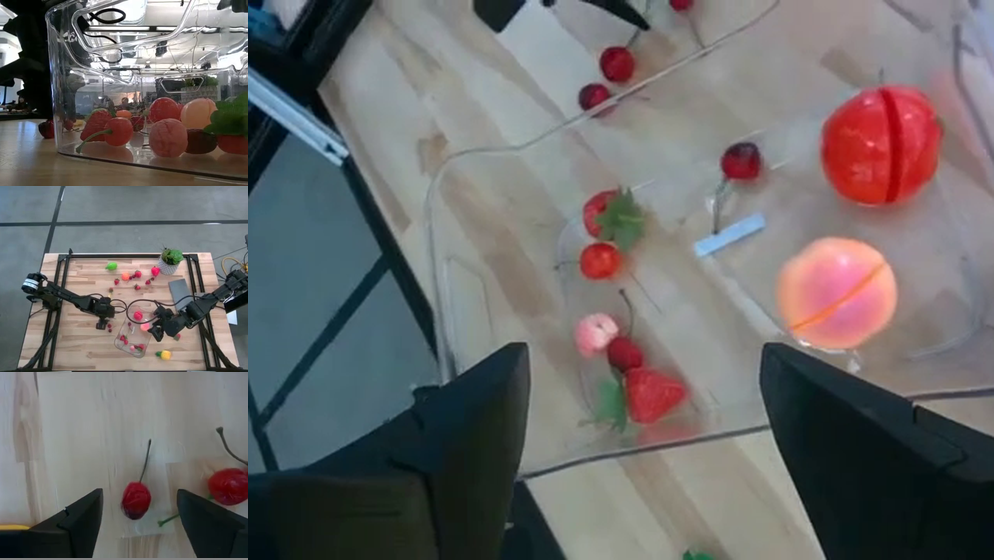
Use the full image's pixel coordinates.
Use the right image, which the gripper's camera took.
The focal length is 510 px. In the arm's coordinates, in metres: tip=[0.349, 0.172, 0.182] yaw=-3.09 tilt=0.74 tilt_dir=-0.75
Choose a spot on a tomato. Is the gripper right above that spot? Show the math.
Tomato: at (881, 143)
Where the gripper would land: (822, 356)
Error right in the image ~ 0.038 m
Error up in the image ~ 0.093 m
Image right, in the arm's axes = (cos(yaw), sin(yaw)) = (cos(-3.09), sin(-3.09)) = (-0.999, -0.052)
Image up, in the arm's axes = (-sin(yaw), cos(yaw)) = (0.052, -0.999)
Move = error right * image right + error up * image up = 0.038 * (-0.999, -0.052) + 0.093 * (0.052, -0.999) = (-0.033, -0.095) m
New position = tip + move = (0.349, 0.172) + (-0.033, -0.095) = (0.316, 0.077) m
Distance to move = sqrt((-0.033)**2 + (-0.095)**2) = 0.101 m
Lined up (within 0.02 m)? 0.101 >= 0.02, so no
